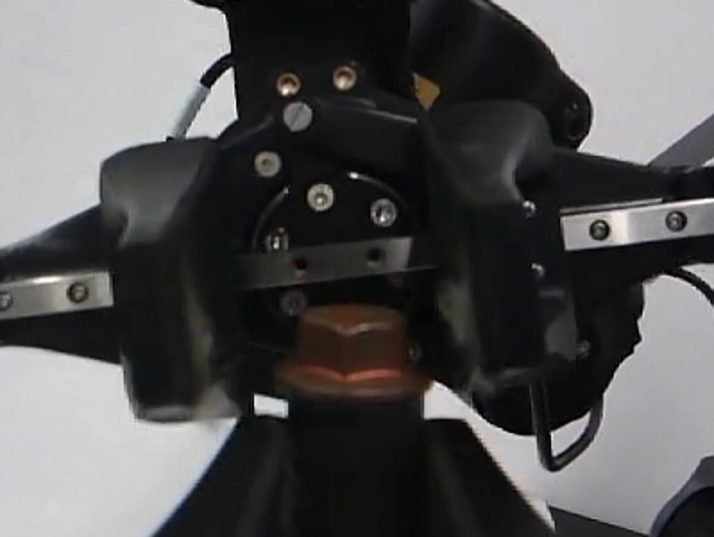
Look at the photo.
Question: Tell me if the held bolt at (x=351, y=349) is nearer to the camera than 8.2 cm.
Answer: nope

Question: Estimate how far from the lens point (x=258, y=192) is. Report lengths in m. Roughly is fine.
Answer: roughly 0.18 m

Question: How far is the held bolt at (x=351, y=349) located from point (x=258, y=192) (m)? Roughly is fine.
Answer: roughly 0.08 m

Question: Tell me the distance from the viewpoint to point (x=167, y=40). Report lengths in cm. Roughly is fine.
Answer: roughly 66 cm

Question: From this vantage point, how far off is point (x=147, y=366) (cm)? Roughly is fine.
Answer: roughly 10 cm

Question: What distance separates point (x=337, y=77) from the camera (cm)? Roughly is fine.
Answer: roughly 19 cm

